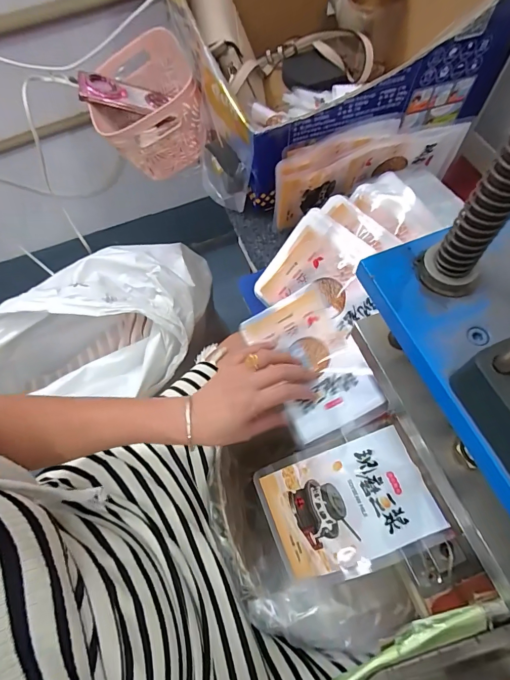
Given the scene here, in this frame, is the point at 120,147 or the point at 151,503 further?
the point at 120,147

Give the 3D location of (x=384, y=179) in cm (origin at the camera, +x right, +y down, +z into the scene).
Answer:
(16.0, -19.7, 44.7)

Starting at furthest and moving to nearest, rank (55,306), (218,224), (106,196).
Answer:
(218,224)
(106,196)
(55,306)

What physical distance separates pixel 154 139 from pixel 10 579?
531mm

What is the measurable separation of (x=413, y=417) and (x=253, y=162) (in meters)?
0.36

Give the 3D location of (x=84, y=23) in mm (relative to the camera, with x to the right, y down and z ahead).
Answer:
(-353, -655, 752)

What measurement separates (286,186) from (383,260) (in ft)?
0.91

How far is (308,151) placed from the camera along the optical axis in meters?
0.45

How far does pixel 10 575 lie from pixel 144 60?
737mm

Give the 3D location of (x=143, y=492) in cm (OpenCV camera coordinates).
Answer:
(-13.9, 19.0, 45.3)

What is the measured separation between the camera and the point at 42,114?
0.70 metres

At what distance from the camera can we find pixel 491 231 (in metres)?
0.17

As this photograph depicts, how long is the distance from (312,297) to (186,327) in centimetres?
36.8

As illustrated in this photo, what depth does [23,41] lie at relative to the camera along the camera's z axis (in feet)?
2.56

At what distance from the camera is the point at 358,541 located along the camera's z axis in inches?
12.29

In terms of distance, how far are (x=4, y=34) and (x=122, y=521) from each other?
1.00 m

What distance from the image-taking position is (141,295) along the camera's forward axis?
2.331 ft

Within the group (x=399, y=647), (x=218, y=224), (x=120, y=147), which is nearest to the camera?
(x=399, y=647)

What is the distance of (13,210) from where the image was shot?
100.8 centimetres

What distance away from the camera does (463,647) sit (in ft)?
0.96

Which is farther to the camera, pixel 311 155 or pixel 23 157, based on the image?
pixel 23 157

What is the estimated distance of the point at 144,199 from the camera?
1.10 metres

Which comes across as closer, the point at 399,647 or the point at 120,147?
the point at 399,647
